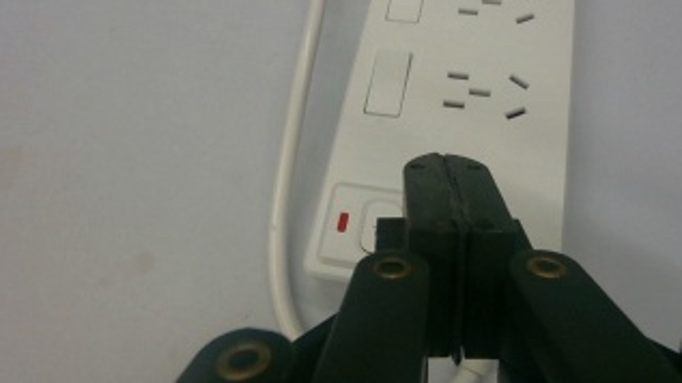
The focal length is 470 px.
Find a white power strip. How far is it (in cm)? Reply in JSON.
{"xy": [457, 91], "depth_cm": 17.7}
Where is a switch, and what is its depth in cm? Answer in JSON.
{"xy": [390, 61], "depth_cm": 18.3}
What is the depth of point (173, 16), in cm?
23.3
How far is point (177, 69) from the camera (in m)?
0.22
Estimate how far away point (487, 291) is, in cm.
7.6
